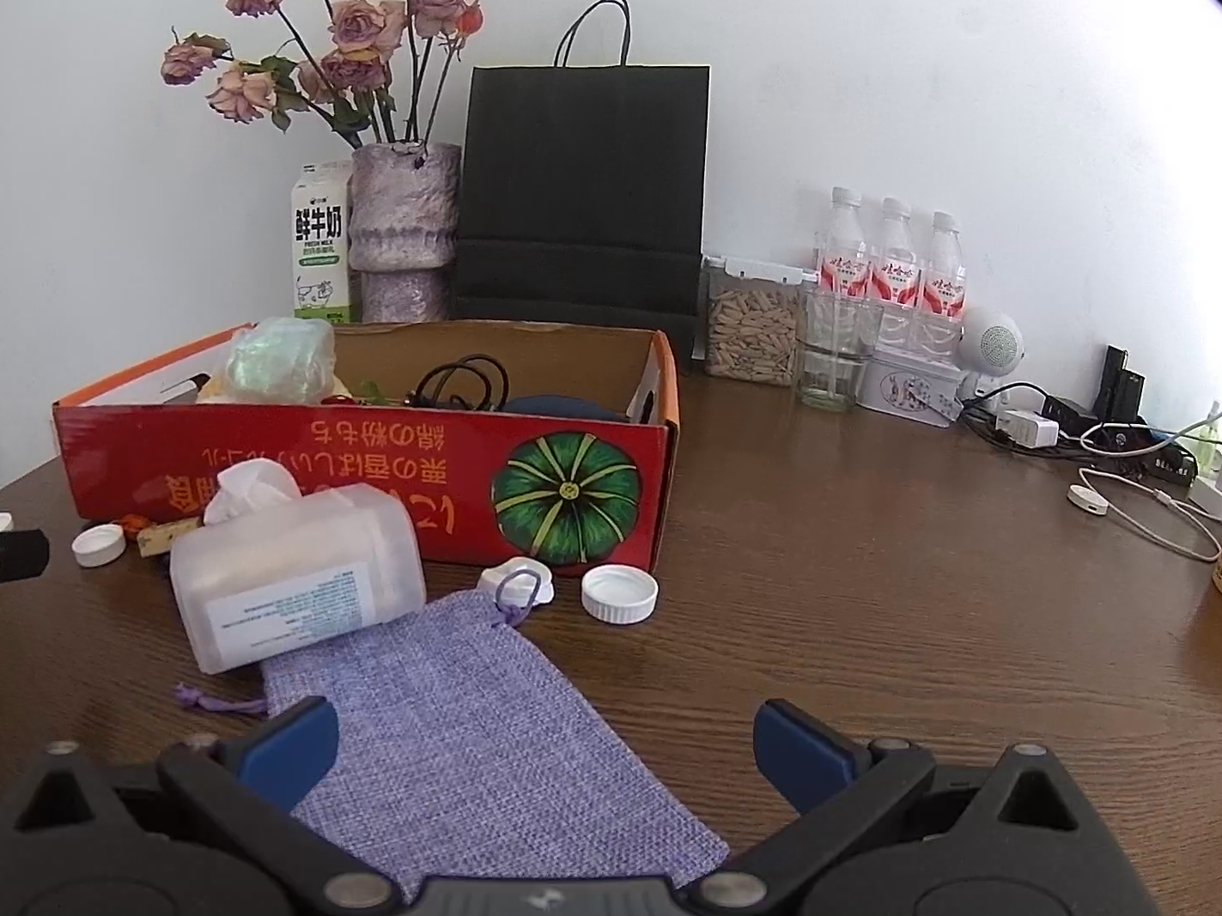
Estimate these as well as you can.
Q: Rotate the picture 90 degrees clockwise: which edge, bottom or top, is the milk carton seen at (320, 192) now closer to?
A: top
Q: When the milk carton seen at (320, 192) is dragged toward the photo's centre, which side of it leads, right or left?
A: right
